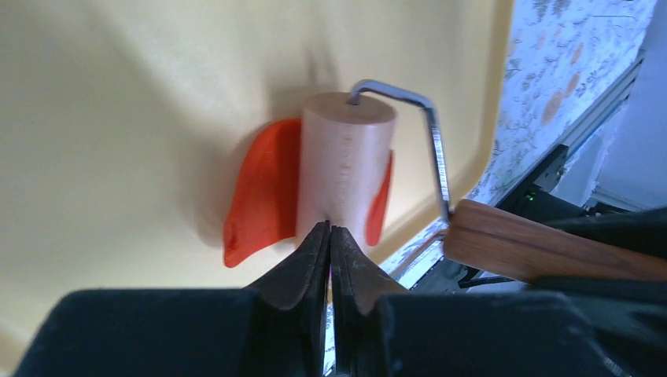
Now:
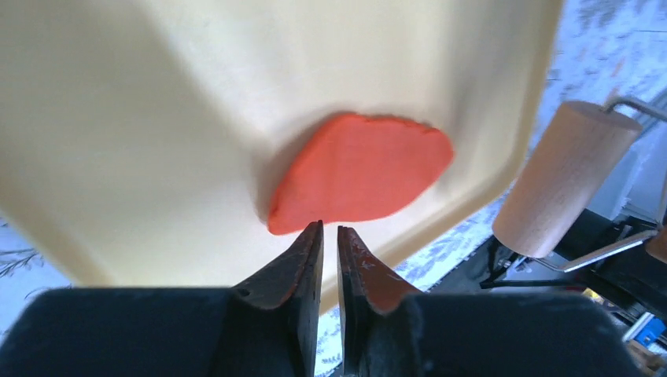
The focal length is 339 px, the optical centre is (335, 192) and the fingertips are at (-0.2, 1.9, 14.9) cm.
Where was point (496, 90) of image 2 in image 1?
[455, 84]
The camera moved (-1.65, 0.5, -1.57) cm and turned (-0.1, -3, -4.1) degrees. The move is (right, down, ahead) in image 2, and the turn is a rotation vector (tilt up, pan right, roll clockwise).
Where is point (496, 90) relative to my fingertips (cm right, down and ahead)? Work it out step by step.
Match in image 1: (455, 84)
Lens distortion: small, but the parallax is too slight for a reliable depth
Depth: about 24.4 cm
Right of the camera = (x - centre x) * depth / focal length = (496 - 335) * 24.4 / 339 = 11.6 cm
Down from the camera = (y - centre y) * depth / focal length = (90 - 192) * 24.4 / 339 = -7.3 cm
From the fingertips = (right, down, depth) - fingertips = (11.6, -7.3, 24.4) - (-0.2, 1.9, 14.9) = (11.8, -9.2, 9.5) cm
If I closed now, would that point be between the fingertips? no
